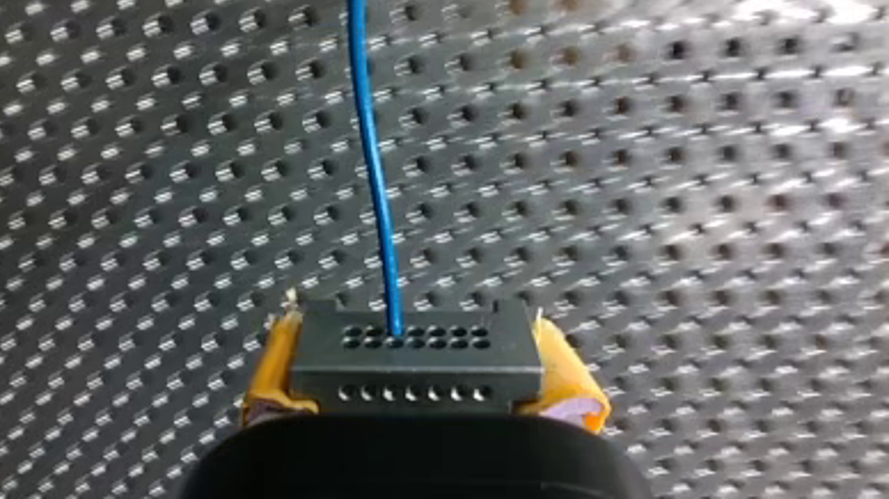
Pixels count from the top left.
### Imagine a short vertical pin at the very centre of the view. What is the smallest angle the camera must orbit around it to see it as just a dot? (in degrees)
18 degrees.

